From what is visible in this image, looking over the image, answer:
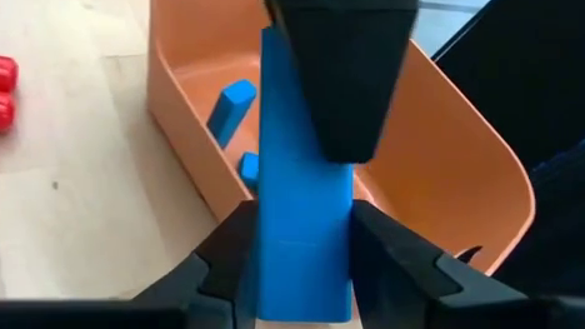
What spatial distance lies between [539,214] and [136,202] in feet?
4.031

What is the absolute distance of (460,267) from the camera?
7.2 centimetres

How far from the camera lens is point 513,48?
1203mm

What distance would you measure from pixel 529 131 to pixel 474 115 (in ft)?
3.377

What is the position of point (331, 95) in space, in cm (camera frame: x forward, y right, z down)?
(9.0, 0.8, -1.5)

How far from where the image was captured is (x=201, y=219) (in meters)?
0.294

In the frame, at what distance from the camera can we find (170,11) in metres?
0.294

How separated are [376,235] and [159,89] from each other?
9.18 inches

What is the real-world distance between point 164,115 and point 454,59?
50.29 inches

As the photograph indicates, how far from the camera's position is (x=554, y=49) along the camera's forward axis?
43.81 inches

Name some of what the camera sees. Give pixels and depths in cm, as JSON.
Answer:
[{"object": "blue block", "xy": [296, 207], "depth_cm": 10.2}]

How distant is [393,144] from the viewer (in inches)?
14.16

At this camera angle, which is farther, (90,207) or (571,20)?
(571,20)

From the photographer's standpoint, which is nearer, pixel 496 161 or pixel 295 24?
pixel 295 24

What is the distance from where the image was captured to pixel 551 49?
1118 millimetres

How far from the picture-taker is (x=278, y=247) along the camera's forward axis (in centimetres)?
10.3

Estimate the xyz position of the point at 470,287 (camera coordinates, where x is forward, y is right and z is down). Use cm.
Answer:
(6.5, 2.7, 1.9)

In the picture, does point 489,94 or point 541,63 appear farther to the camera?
point 489,94
